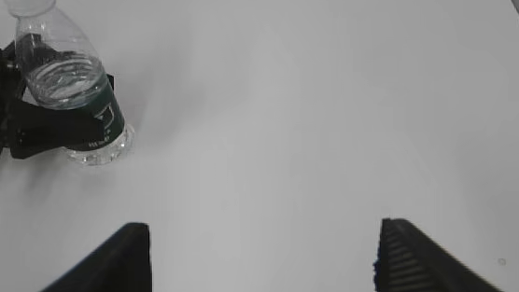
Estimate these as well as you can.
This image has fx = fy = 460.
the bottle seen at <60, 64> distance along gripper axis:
0.258 m.
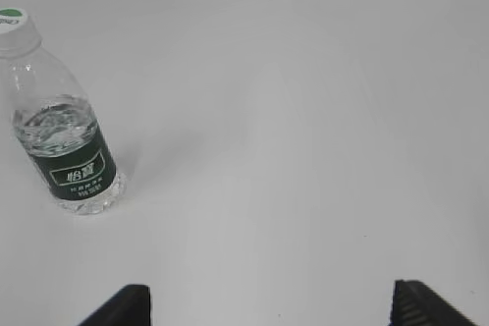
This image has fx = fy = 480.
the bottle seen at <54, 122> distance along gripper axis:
0.258 m.
